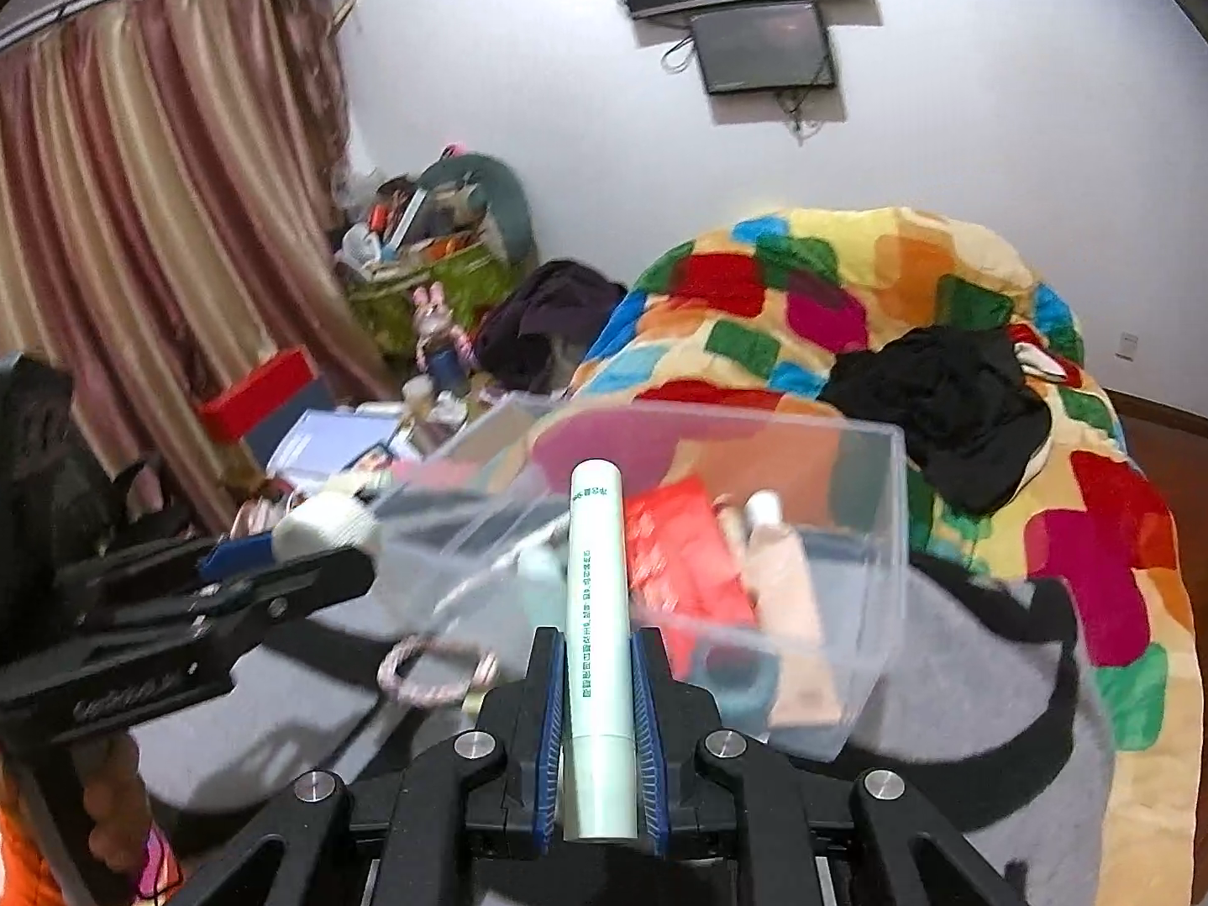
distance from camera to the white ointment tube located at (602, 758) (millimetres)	94
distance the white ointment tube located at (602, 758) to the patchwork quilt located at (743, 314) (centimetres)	75
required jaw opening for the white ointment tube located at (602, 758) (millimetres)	14
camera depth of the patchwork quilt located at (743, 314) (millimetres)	713
